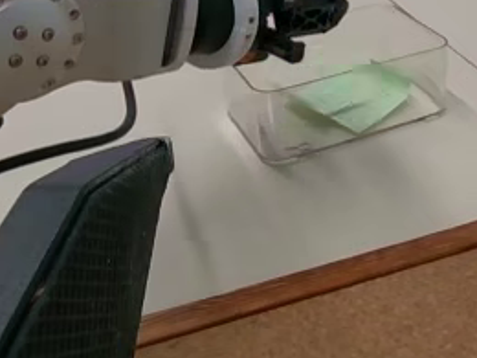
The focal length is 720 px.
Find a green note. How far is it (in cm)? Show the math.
Pixel: (366, 94)
Edge pixels: (318, 114), (410, 83)
Apparent size = √((410 - 318)² + (114 - 83)²) = 97 px
Actual size ≈ 7.6 cm
Depth = focal length · actual size / apparent size = 720 · 7.6 / 97 = 56.4 cm
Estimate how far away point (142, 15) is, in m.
0.330
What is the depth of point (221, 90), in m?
0.564
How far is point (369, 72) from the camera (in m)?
0.555
